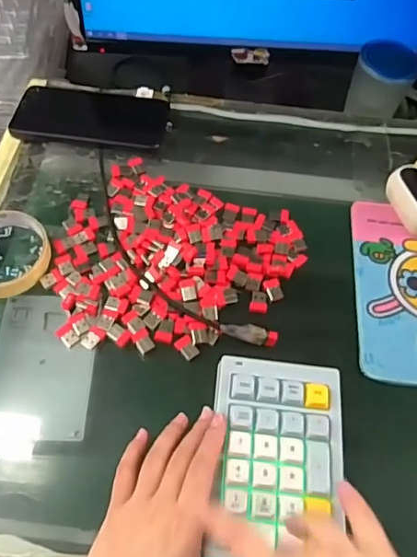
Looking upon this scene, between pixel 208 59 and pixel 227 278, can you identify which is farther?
pixel 208 59

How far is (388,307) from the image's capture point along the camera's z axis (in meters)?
0.475

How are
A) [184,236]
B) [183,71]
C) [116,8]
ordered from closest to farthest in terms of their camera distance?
[184,236] < [116,8] < [183,71]

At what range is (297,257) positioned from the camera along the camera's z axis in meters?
0.494

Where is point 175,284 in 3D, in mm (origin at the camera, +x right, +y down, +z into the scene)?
(-30, 4, 467)

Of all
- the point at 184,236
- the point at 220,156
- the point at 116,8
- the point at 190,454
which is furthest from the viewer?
the point at 116,8

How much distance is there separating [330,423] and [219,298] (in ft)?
0.453

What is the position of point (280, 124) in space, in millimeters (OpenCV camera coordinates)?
(84, -180, 588)

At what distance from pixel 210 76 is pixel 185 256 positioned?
40.6 centimetres

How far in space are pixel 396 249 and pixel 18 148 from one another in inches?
16.11

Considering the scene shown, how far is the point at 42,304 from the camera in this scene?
544mm

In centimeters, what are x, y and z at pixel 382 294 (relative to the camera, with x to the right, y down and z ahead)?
(16.1, 1.3, 48.0)

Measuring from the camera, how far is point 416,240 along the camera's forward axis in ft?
1.678

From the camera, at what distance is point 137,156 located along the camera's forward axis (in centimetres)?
54.9

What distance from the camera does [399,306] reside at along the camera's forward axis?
1.562 ft

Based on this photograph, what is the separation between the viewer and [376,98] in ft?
2.143

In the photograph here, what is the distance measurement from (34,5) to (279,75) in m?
0.346

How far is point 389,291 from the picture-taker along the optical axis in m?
0.483

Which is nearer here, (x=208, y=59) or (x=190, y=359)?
(x=190, y=359)

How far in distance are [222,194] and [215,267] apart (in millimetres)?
95

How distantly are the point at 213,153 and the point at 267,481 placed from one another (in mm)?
339

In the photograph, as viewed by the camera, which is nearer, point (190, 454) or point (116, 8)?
point (190, 454)

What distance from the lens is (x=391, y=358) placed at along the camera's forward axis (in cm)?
45.0
